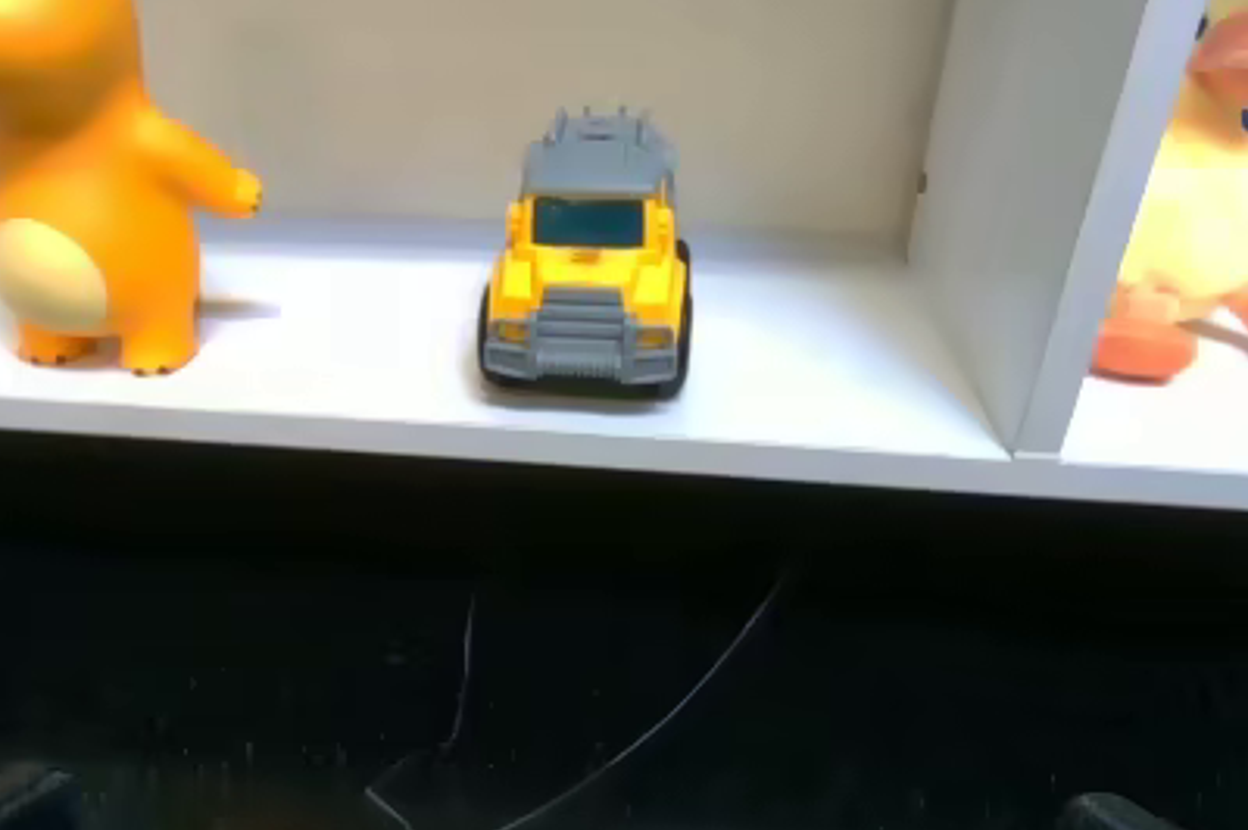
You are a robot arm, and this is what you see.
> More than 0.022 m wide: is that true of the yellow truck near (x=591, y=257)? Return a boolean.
True
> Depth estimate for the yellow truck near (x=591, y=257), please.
0.288 m.
